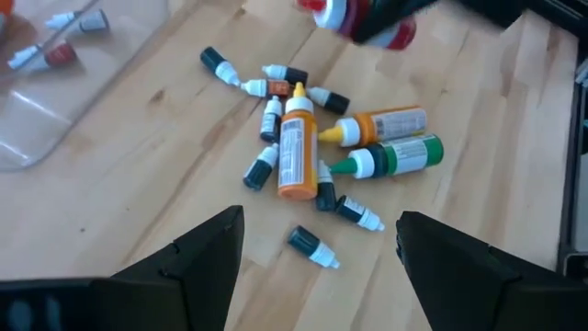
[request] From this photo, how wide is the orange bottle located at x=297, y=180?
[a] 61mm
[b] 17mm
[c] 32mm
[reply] [c] 32mm
